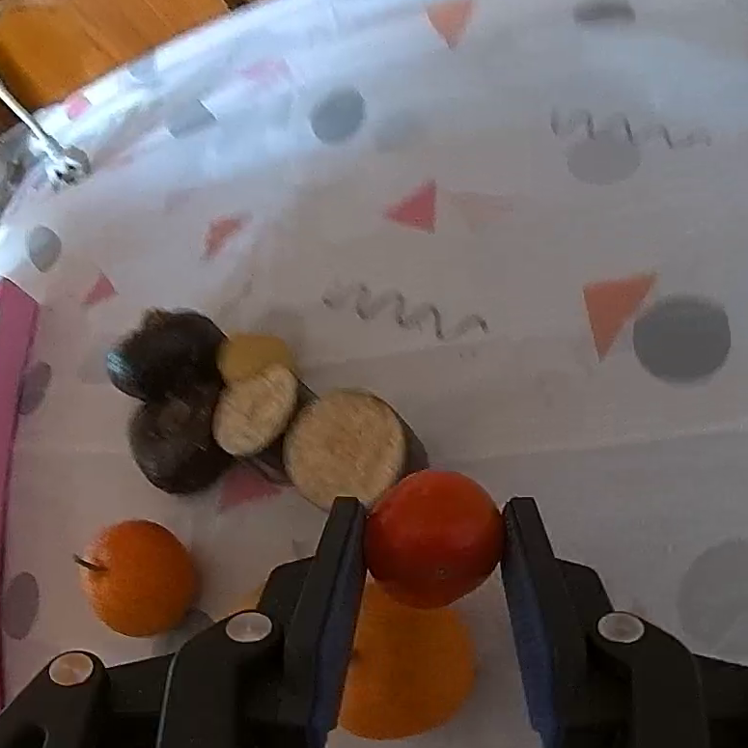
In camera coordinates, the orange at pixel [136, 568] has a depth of 156 mm.
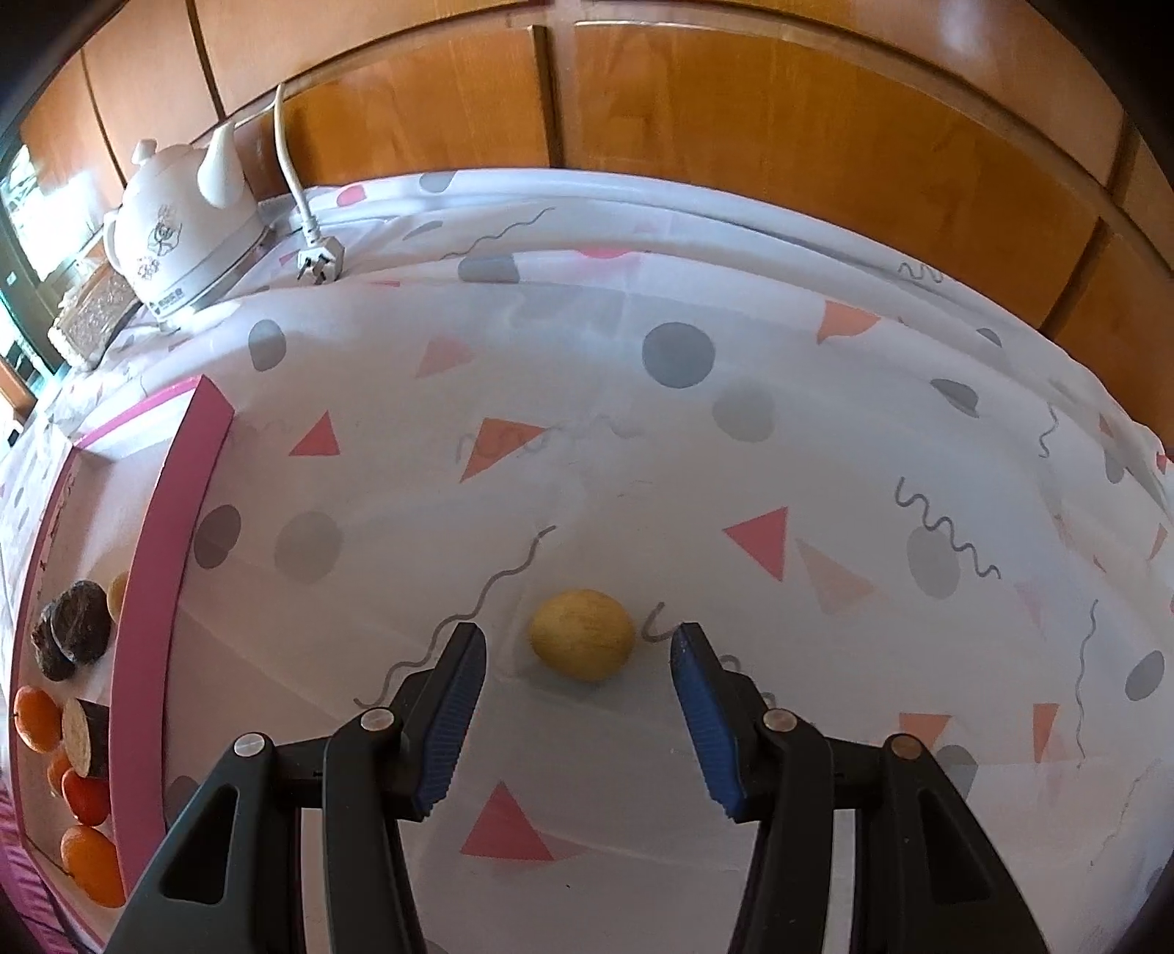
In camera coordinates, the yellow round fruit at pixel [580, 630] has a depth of 119 mm.
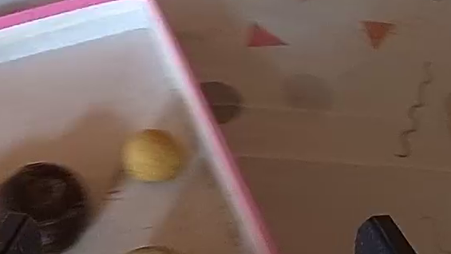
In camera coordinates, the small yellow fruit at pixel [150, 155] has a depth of 219 mm.
